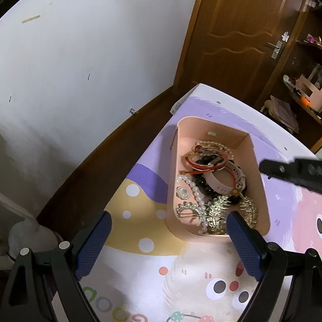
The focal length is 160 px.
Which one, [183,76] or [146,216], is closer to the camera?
[146,216]

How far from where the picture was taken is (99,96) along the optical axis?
0.740m

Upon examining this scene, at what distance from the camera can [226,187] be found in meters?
0.187

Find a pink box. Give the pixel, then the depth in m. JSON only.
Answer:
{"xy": [253, 161], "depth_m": 0.217}

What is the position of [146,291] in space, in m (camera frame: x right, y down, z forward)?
(-0.017, 0.142, 0.129)

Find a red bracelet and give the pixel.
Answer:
(206, 161)

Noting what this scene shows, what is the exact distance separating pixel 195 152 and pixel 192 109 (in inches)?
5.48

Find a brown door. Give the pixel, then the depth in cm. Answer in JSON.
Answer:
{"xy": [232, 47], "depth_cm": 104.3}

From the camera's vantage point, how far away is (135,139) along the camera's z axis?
1.142m

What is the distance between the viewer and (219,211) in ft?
0.613

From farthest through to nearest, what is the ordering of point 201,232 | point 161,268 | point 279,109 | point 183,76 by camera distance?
point 183,76 → point 279,109 → point 201,232 → point 161,268

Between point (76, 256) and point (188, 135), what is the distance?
241 millimetres

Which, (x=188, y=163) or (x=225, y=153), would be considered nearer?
(x=188, y=163)

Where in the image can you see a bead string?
(197, 195)

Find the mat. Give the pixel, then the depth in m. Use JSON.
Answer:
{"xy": [193, 279], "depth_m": 0.144}

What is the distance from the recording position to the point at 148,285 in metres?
0.134

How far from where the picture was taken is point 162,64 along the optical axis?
3.727 ft

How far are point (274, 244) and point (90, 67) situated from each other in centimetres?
78.2

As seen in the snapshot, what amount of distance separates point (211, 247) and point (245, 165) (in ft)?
0.467

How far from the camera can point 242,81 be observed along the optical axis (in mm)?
1223

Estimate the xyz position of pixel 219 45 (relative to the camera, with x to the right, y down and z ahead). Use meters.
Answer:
(0.512, -1.063, 1.087)

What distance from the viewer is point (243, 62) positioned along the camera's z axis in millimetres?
1098
